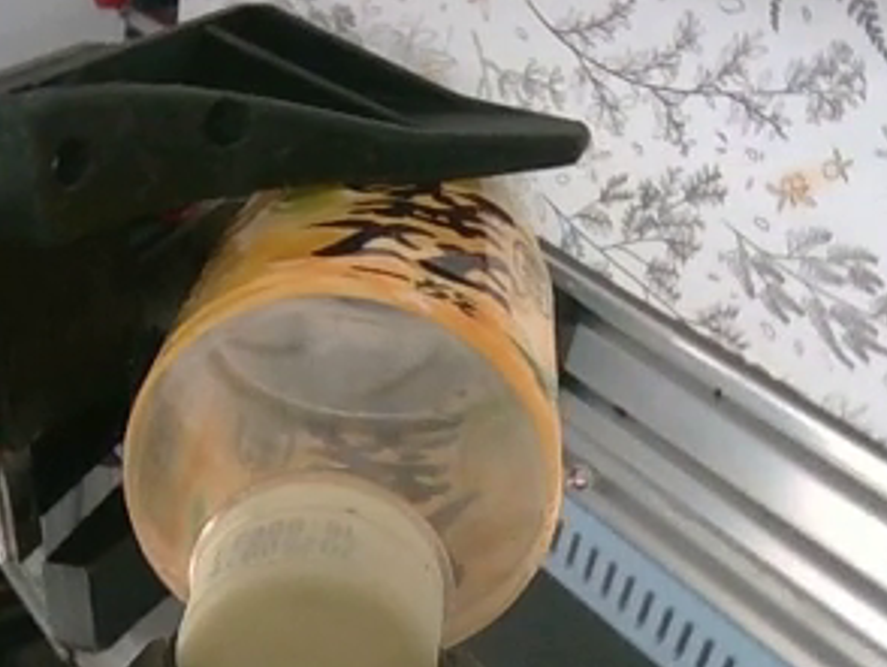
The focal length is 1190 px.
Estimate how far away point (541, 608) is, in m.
0.55
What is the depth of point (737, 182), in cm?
41.2
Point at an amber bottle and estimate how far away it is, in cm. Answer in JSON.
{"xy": [342, 351], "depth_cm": 17.1}
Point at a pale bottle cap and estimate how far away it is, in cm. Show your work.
Pixel: (309, 623)
Edge pixels: (189, 603), (442, 645)
Size in pixels = √((442 − 189)² + (645 − 603)²) = 256 px
True size ≈ 3.0 cm
Depth = focal length × true size ÷ size in pixels = 1190 × 3.0 ÷ 256 = 13.9 cm
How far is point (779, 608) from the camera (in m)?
0.44
